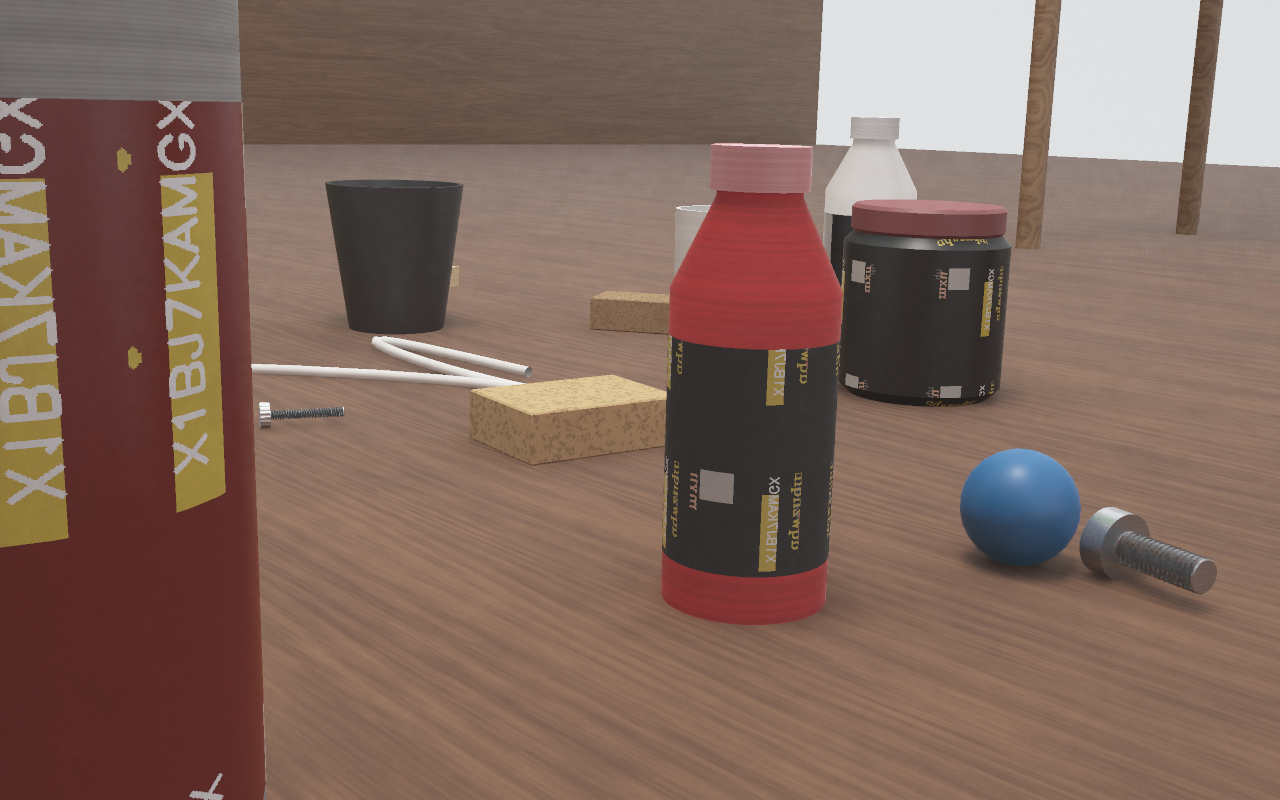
(1) So how far away from us is the bolt located at <294, 414> in this picture?
Solution: 63.7cm
(2) Find the distance between the box located at <630, 312> and the camera.
Solution: 92.5cm
(3) i need the depth for the spot at pixel <1037, 501>
Solution: 44.7cm
(4) Assess if the spot at pixel <395, 59> is at a larger distance from the camera than the spot at pixel <420, 258>. Write 1 for yes and 0 for no.
Solution: 1
(5) Where along the depth axis is the spot at pixel <12, 105>, counting from the camera?
Solution: 16.3cm
